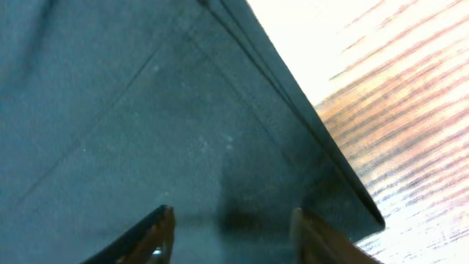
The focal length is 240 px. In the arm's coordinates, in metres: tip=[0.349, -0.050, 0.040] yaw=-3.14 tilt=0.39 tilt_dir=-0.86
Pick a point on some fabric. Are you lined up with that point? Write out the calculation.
Fabric: pixel (158, 114)
Spot straight below the gripper: (254, 179)
Offset right in the picture ~ -0.063 m
Offset up in the picture ~ 0.037 m
Picture right, in the arm's axes = (cos(yaw), sin(yaw)) = (cos(-3.14), sin(-3.14)) = (-1.000, -0.002)
Picture up, in the arm's axes = (-sin(yaw), cos(yaw)) = (0.002, -1.000)
Move = offset right * picture right + offset up * picture up = -0.063 * (-1.000, -0.002) + 0.037 * (0.002, -1.000) = (0.063, -0.037) m
Target = tip + move = (0.349, -0.050) + (0.063, -0.037) = (0.412, -0.087) m
Length of the move = sqrt(0.063**2 + (-0.037)**2) = 0.073 m
Lined up (within 0.02 m)? 0.073 >= 0.02, so no
